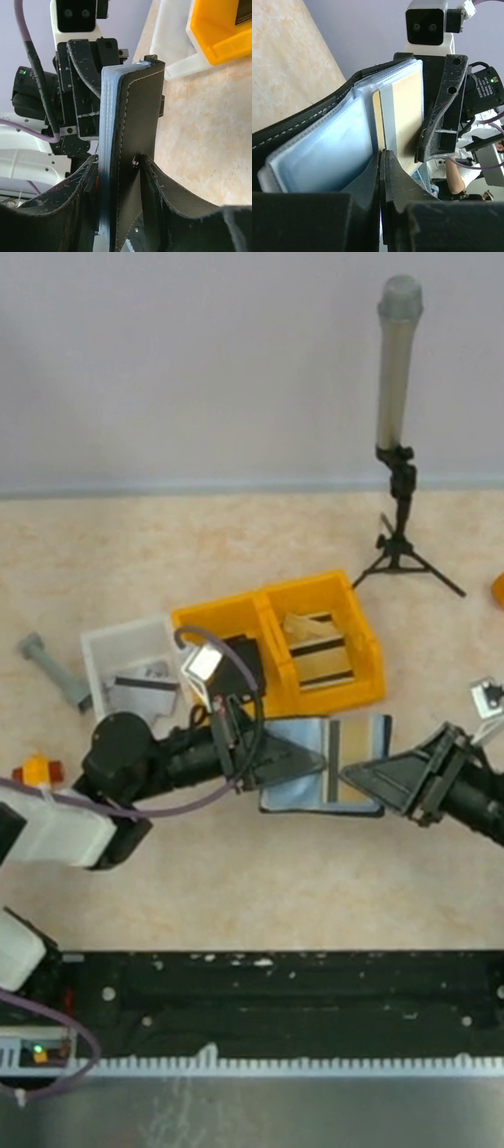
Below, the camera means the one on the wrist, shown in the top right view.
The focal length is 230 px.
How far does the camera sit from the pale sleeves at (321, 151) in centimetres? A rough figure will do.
Close to 11 cm.
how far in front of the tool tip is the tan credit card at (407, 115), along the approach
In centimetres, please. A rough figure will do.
Approximately 3 cm.
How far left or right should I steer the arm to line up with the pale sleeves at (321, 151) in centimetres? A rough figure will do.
Maybe 3 cm left.
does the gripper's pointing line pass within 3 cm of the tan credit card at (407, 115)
yep
